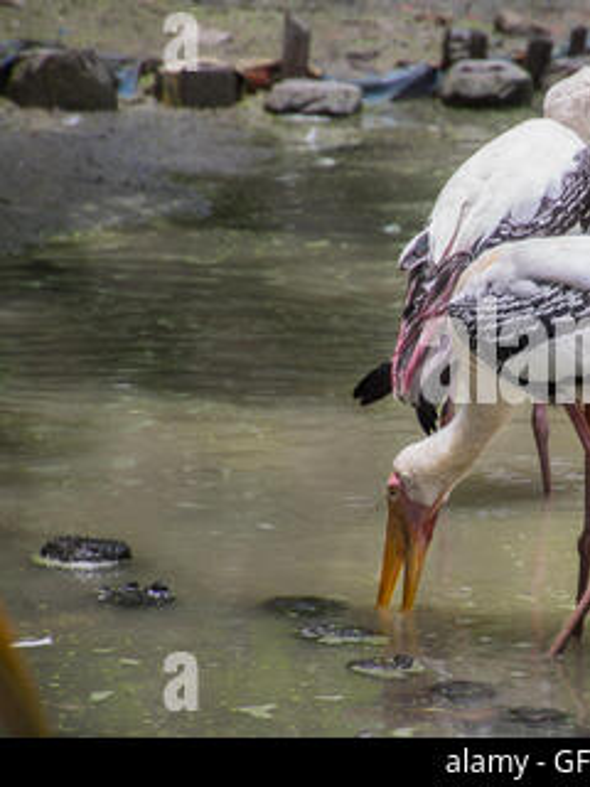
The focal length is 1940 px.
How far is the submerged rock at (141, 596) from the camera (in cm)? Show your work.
Endpoints: (97, 595), (174, 594)
True span ≈ 18.6 cm
Span in the image = √((174 − 97)² + (595 − 594)²) = 77 px
Depth = focal length × true span / span in the image = 1940 × 18.6 / 77 = 468.6 cm
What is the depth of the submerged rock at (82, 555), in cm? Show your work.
Endpoints: (36, 552), (132, 556)
True span ≈ 24.3 cm
Span in the image = √((132 − 36)² + (556 − 552)²) = 96 px
Depth = focal length × true span / span in the image = 1940 × 24.3 / 96 = 491.1 cm
